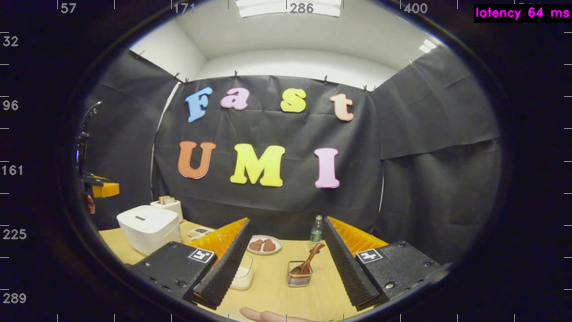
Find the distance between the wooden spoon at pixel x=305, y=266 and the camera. 35 cm
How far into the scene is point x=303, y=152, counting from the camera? 96 cm
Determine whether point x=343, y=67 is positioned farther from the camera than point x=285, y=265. yep
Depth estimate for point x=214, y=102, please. 95 cm
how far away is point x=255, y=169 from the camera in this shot 93 cm
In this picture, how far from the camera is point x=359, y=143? 96 cm
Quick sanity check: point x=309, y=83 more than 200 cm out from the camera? nope
